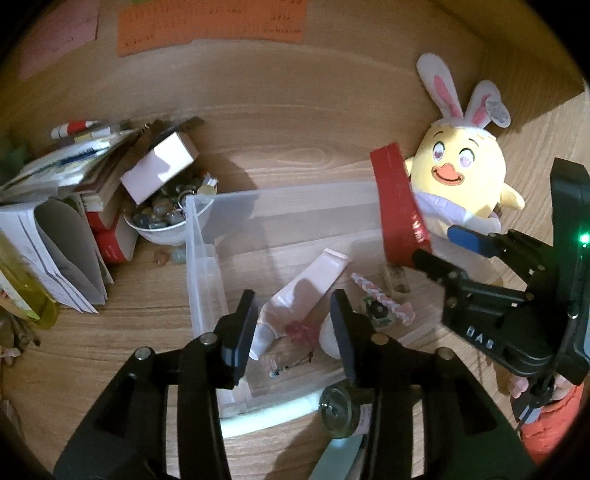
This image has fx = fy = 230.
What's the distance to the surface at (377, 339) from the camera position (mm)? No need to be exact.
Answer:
77 millimeters
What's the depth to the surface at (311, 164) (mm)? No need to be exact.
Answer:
304 millimeters
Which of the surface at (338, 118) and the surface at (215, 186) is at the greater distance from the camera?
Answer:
The surface at (338, 118)
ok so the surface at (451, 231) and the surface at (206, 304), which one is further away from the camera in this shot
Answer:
The surface at (451, 231)
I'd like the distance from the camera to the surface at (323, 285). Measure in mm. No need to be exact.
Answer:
207 millimeters
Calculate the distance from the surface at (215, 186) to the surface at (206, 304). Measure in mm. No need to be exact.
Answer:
144 millimeters
